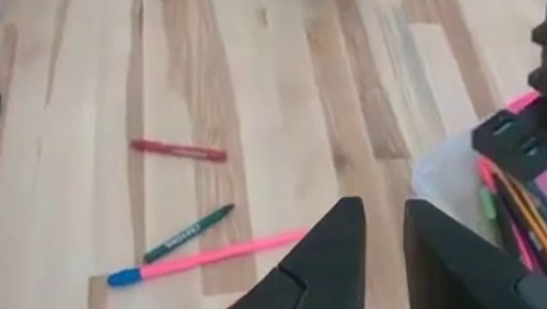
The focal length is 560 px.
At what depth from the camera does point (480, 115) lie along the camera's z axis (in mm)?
600

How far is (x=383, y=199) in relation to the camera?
534 mm

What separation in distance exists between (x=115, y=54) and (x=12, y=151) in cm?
13.8

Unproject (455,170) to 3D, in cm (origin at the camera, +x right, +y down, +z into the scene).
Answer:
(18.7, 1.7, 55.8)

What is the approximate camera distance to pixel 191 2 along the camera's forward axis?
2.066 feet

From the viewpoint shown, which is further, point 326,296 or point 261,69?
point 261,69

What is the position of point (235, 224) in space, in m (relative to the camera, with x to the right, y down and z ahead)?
(-0.032, 0.061, 0.504)

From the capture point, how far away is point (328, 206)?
524 mm

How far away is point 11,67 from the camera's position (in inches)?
21.95

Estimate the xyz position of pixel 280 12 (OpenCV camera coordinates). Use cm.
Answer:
(0.9, -16.4, 64.0)

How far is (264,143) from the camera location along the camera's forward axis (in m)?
0.550

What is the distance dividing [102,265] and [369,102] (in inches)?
12.01

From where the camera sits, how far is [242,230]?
502 millimetres

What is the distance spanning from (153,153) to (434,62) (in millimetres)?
332

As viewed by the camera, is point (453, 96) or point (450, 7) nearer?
point (453, 96)

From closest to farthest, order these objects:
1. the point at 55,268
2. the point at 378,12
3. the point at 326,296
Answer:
the point at 326,296
the point at 55,268
the point at 378,12

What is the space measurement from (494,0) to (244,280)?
493mm

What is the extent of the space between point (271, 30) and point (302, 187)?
0.651 ft

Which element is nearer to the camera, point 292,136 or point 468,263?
point 468,263

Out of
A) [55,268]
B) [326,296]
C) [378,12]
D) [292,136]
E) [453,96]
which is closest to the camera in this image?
[326,296]

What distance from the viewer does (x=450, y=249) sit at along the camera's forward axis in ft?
0.264

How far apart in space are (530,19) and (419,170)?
0.319 metres

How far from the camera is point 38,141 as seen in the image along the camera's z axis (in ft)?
1.709
